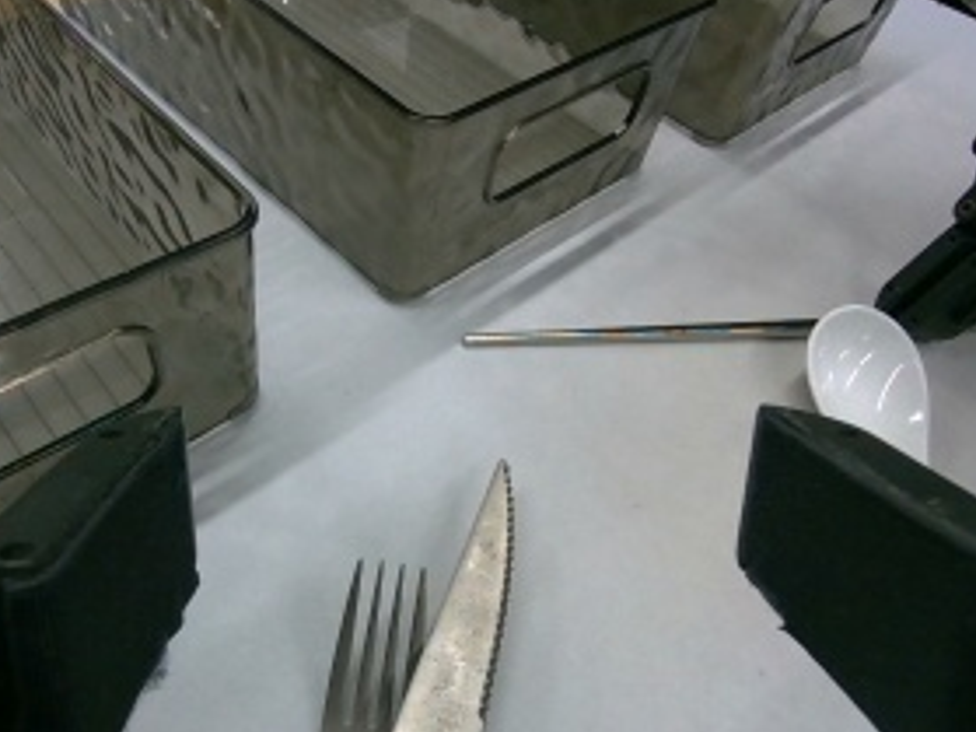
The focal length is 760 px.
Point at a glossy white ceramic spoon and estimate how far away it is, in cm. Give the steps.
Pixel: (865, 369)
Opposite edges: (808, 341), (927, 399)
Size in pixels = sqrt((927 - 808)^2 + (399 - 341)^2) = 132 px
Actual size: about 4.4 cm
Distance from the camera = focal length * actual size / size in pixels = 760 * 4.4 / 132 = 25.3 cm
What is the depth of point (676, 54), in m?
0.28
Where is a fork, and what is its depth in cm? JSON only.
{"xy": [369, 681], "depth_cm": 19.1}
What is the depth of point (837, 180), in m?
0.35
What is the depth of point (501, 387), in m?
0.26
